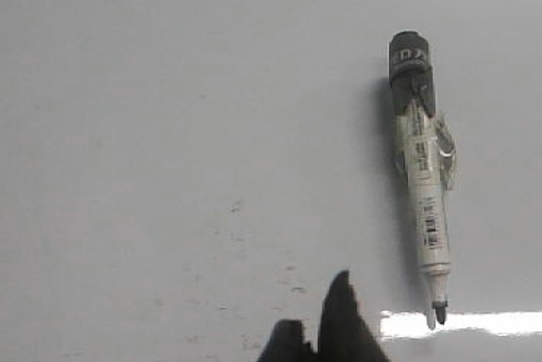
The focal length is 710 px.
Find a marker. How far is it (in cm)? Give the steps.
Position in the image: (424, 155)
Opposite edges: (416, 33), (437, 320)
Apparent size = √((437 - 416)² + (320 - 33)²) = 288 px
Real size ≈ 13.3 cm
Depth = focal length × real size / apparent size = 710 × 13.3 / 288 = 32.8 cm
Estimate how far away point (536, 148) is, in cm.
35.2
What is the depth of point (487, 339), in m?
0.334
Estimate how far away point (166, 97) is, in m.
0.360
